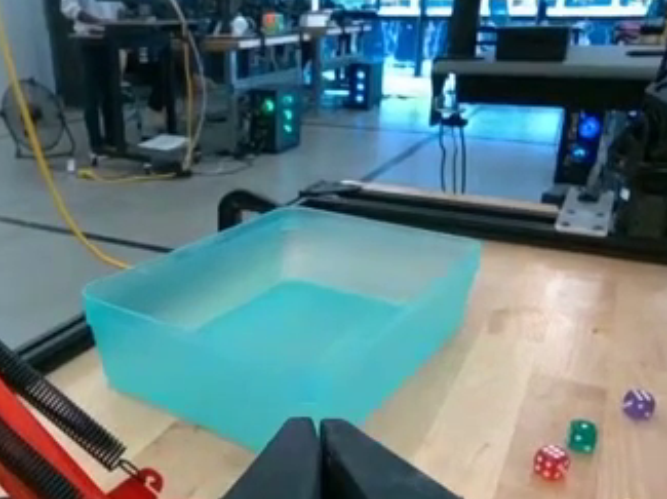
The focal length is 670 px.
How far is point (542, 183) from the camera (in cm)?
335.7
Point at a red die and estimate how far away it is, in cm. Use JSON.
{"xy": [553, 458], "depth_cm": 35.6}
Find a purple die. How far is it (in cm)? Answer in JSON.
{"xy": [641, 403], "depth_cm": 40.7}
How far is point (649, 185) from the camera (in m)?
0.630
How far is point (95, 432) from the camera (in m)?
0.215
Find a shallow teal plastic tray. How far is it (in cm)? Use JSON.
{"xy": [280, 321], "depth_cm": 53.8}
